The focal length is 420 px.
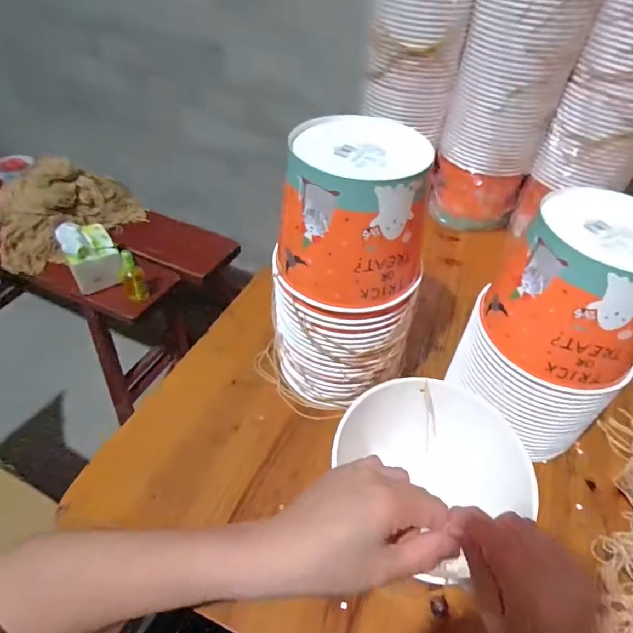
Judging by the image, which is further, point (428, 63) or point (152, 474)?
point (428, 63)

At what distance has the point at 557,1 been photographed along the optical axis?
1.678 feet

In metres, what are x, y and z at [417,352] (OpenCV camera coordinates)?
(0.147, 0.050, 0.587)

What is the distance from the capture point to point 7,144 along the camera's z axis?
0.992 meters

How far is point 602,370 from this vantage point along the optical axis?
0.362 meters

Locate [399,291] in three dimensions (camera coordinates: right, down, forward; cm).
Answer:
(8.6, -2.6, 41.4)

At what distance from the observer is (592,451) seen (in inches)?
19.36

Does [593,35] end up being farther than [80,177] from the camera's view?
No

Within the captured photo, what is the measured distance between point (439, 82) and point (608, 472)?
0.615 meters

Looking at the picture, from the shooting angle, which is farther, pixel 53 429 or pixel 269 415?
pixel 53 429

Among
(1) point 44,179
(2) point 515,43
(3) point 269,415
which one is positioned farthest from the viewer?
(1) point 44,179

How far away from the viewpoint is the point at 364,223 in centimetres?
34.7

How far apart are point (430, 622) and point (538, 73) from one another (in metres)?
0.698

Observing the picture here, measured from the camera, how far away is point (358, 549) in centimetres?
26.1

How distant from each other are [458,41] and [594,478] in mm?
649

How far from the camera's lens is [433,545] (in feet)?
0.918

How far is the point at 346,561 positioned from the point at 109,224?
1.070m

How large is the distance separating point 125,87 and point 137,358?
0.671 m

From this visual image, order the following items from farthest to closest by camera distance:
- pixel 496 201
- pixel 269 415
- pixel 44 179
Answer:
pixel 44 179 > pixel 496 201 > pixel 269 415

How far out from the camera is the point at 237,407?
51.2 centimetres

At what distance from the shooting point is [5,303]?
4.648 ft

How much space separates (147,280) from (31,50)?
50.5 cm

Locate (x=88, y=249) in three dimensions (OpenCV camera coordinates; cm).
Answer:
(-46.1, -14.0, 87.6)
